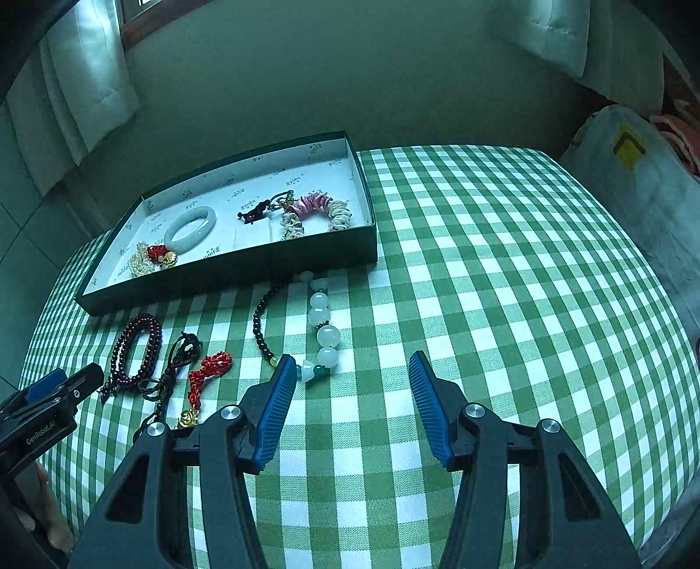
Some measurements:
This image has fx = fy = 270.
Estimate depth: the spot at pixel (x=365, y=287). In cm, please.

The spot at pixel (x=365, y=287) sits about 18.1 cm away.

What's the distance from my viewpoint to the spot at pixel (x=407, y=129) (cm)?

50.5 cm, roughly.

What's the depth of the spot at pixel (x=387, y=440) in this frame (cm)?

Depth: 11.9 cm.

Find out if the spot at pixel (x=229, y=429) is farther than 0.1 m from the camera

no

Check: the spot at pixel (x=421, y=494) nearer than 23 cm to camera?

yes

